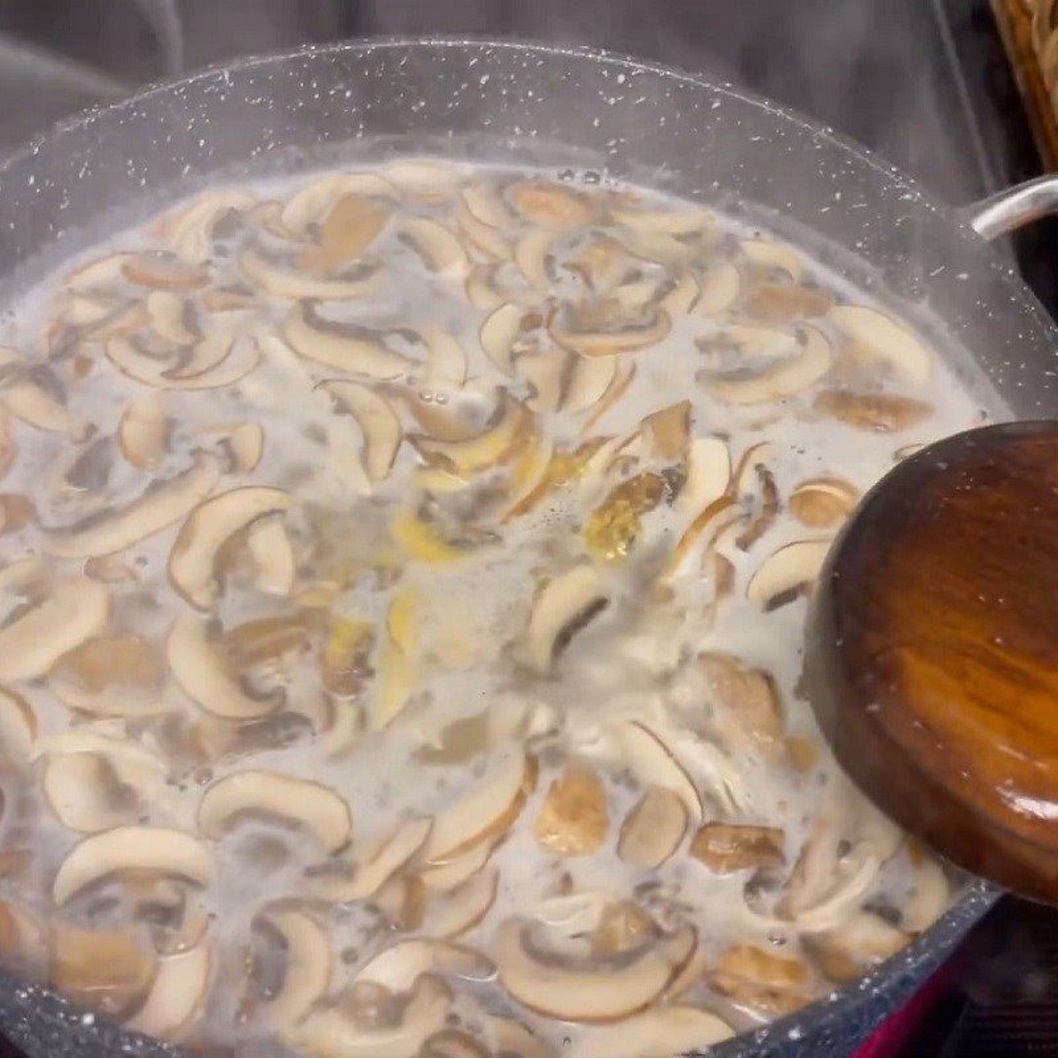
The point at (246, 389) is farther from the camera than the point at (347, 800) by 89 millimeters.
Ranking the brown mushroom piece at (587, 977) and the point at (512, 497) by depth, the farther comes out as the point at (512, 497).
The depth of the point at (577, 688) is 476 millimeters.
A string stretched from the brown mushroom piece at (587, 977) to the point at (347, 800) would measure 71 millimeters.
